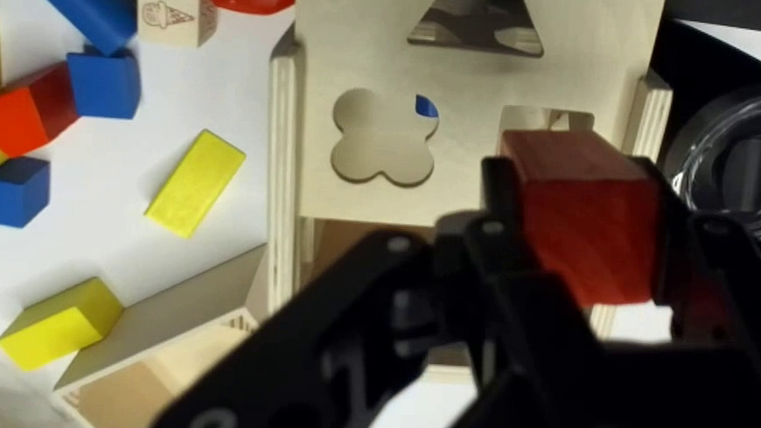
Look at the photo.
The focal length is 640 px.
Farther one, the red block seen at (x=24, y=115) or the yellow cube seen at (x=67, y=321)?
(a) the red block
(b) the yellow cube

(b)

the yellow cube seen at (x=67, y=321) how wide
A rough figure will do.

0.04 meters

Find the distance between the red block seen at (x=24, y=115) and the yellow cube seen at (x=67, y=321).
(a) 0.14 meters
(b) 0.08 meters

(a)

